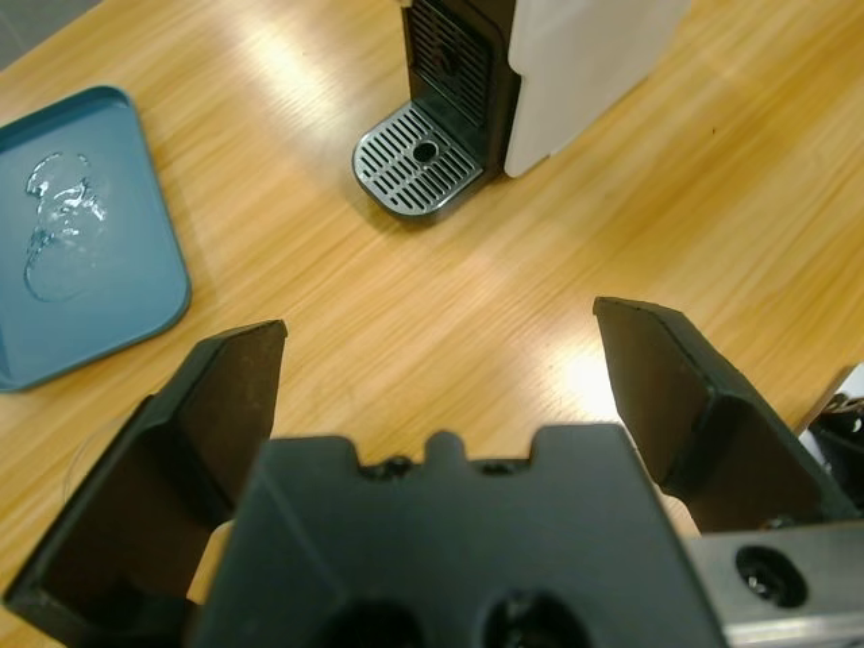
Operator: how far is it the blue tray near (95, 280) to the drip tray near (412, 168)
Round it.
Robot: Going straight from the blue tray near (95, 280) to the drip tray near (412, 168) covers 26 cm.
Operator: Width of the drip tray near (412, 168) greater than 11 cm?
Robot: No
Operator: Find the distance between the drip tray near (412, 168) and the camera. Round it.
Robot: The distance from the camera to the drip tray near (412, 168) comes out to 30 cm.
